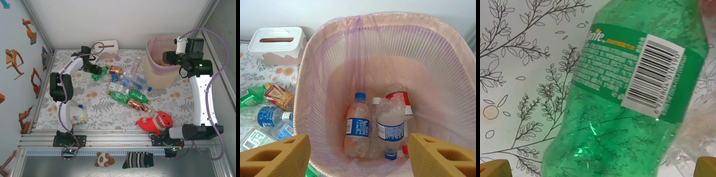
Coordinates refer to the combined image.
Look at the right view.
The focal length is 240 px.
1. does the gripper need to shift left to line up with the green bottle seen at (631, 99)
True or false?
False
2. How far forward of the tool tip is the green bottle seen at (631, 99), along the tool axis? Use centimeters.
1.5 centimeters ahead.
